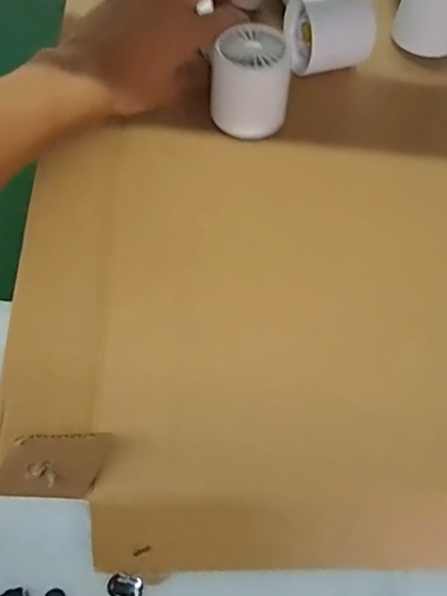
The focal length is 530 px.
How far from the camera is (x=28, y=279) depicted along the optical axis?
31.4cm

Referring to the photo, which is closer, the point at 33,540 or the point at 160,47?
the point at 33,540

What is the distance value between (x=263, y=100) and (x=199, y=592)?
319 mm

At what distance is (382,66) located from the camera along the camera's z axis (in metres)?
0.440

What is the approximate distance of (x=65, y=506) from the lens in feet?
1.048

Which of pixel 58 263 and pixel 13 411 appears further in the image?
pixel 58 263

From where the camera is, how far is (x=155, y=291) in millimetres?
358

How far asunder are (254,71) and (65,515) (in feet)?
1.014

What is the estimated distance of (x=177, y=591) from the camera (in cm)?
30.7

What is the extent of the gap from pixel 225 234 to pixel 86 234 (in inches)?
4.06

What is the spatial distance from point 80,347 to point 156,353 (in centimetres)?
4.9

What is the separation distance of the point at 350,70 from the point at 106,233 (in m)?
0.247

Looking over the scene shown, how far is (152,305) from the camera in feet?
1.154

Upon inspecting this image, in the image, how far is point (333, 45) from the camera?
16.48 inches

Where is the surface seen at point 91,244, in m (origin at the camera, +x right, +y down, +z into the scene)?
(-0.087, -0.036, 0.345)

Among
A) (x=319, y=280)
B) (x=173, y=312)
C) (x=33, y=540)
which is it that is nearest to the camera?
(x=33, y=540)

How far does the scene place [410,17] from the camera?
1.397 feet

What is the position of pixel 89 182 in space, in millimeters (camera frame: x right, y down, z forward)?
(-92, -80, 358)

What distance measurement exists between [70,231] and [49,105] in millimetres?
79

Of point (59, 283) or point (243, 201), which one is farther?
point (243, 201)

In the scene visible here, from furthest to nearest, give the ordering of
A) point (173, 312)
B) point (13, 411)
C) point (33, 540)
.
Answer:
point (173, 312) > point (33, 540) > point (13, 411)

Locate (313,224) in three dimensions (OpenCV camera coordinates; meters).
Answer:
(0.068, -0.056, 0.401)

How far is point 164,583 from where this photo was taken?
308mm
